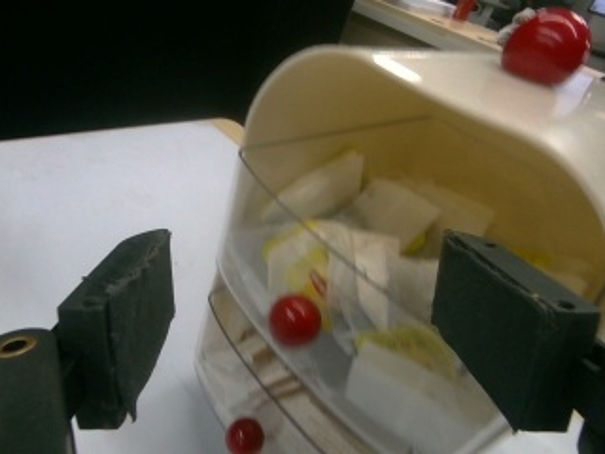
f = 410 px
what is distance of point x=558, y=116 to the camera
In cm, please. -> Approximately 11.7 cm.
What's the camera depth reading for the bigger red knob at x=549, y=44? In cm, please. -> Approximately 14.1 cm.
what depth is the small red knob at x=295, y=318 at
In cm, please. -> Approximately 15.5 cm.
